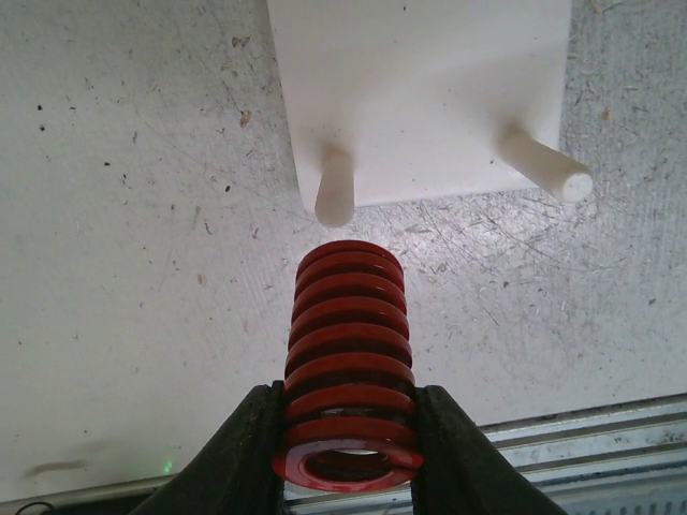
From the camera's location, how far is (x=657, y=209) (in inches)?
8.47

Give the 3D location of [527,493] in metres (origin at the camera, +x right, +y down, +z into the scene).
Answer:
(0.023, 0.029, 0.053)

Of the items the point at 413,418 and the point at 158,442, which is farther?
the point at 158,442

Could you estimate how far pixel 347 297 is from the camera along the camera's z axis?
97 millimetres

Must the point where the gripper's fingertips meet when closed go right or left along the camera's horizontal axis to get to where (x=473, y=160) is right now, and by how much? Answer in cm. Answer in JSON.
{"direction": "right", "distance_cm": 5.6}

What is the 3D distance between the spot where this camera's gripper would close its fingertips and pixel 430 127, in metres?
0.134

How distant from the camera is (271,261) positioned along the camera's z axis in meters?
0.231

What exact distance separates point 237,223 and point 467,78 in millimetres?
131

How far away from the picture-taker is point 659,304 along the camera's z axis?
0.241m

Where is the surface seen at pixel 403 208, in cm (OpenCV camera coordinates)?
(2.7, -2.8, 21.7)

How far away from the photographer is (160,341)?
0.256 meters

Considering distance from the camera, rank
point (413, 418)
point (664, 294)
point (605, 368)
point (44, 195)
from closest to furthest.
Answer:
point (413, 418) → point (44, 195) → point (664, 294) → point (605, 368)

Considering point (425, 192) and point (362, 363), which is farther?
point (425, 192)

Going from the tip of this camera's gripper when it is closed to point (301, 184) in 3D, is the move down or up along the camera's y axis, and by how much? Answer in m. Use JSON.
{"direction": "up", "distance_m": 0.071}

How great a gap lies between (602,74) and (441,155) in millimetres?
81

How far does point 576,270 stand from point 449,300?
7.2cm

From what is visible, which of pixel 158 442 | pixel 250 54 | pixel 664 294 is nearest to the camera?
pixel 250 54

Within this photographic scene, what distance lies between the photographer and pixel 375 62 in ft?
0.572

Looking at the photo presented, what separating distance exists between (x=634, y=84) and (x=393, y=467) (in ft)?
0.659

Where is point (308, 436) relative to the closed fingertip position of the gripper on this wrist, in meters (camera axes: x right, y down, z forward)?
(-0.008, -0.002, -0.019)

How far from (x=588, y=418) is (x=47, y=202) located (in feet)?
1.161

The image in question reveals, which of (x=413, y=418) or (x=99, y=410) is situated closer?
(x=413, y=418)

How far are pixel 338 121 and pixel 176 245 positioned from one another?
11.2cm

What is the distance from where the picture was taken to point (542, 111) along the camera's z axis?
0.181 meters

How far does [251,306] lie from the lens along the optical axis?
24.4cm

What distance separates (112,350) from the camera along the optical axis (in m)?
0.259

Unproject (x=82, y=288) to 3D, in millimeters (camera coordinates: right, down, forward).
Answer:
(-155, 15, 239)
